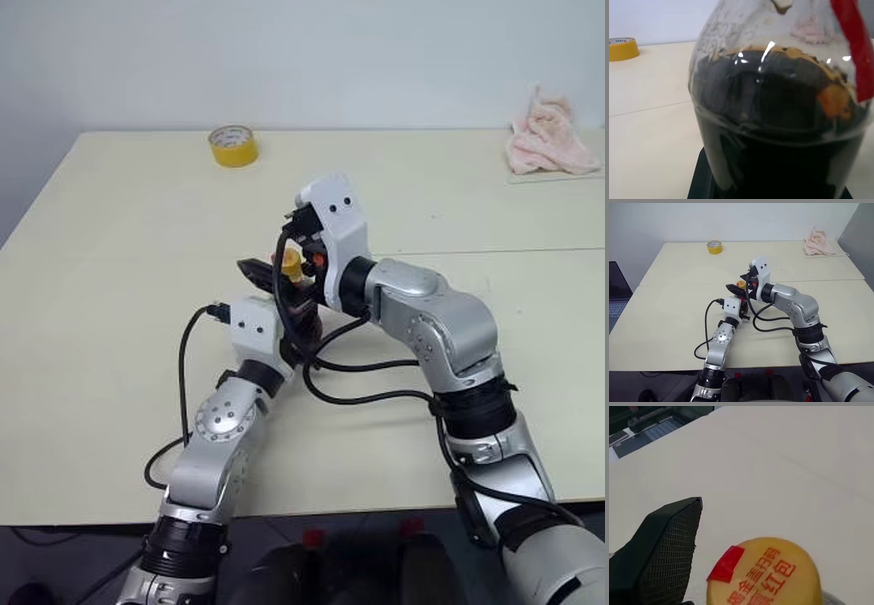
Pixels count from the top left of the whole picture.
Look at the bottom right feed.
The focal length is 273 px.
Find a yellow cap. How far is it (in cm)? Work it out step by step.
Pixel: (766, 592)
Endpoints: (707, 591), (820, 591)
Size in the image = 820 - 707 = 113 px
Actual size: about 3.3 cm
Depth = focal length * actual size / size in the image = 273 * 3.3 / 113 = 8.0 cm
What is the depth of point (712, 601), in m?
0.077
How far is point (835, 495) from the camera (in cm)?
31.5
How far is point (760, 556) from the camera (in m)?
0.084
